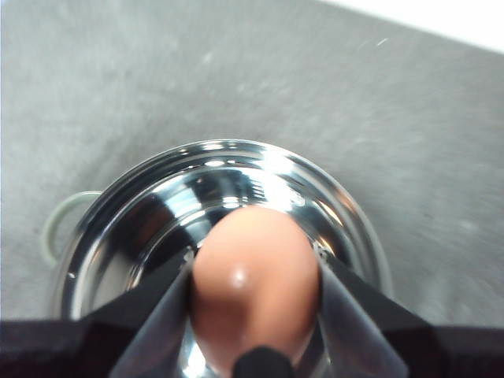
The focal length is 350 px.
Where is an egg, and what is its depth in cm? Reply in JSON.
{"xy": [254, 281], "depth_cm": 9.8}
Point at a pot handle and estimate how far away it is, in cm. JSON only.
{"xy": [64, 209], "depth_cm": 32.1}
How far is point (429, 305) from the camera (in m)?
0.35
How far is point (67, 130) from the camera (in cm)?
49.7
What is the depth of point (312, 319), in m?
0.10
